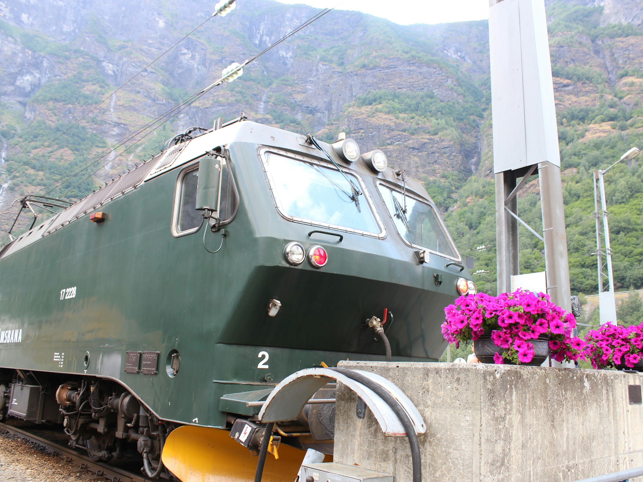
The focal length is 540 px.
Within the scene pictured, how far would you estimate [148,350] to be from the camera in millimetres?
4682

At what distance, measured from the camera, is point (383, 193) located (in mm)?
5293

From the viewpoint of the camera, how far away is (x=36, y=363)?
23.4 ft

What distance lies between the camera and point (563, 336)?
3371 mm

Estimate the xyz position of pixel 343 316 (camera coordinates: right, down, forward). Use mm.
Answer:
(179, 615, 4379)

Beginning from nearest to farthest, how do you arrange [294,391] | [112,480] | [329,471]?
1. [329,471]
2. [294,391]
3. [112,480]

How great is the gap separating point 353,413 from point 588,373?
149cm

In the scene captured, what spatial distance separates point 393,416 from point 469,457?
0.39 metres

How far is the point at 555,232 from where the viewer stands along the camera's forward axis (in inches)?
242

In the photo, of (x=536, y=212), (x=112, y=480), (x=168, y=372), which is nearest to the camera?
(x=168, y=372)

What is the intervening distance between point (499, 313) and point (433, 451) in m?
0.97

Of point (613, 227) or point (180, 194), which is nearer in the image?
point (180, 194)

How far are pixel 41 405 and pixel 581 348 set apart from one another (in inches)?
275

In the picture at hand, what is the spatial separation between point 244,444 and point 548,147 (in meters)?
4.82

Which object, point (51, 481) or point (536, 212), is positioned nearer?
point (51, 481)

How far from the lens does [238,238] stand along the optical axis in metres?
4.05

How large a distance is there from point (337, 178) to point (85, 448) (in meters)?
4.80

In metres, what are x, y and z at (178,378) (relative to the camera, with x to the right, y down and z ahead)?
(-1.12, 1.08, 4.25)

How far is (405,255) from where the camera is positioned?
4.75 metres

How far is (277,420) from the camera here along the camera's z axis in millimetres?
3420

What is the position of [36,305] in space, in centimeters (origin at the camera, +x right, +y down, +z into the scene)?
(-388, 88, 745)

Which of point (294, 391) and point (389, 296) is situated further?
point (389, 296)

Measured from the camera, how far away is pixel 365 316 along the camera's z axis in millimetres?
4515
